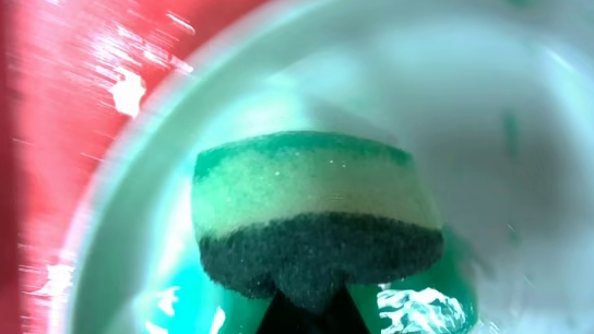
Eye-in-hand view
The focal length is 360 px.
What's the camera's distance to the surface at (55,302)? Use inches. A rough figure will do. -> About 4 in from the camera.
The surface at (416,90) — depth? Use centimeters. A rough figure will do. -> Around 9 cm.
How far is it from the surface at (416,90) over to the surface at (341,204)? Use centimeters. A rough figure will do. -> It comes to 4 cm.
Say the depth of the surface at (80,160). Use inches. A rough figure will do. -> 4 in from the camera.
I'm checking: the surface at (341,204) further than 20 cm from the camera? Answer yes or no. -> no
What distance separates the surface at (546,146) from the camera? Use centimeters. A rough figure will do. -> The depth is 10 cm.
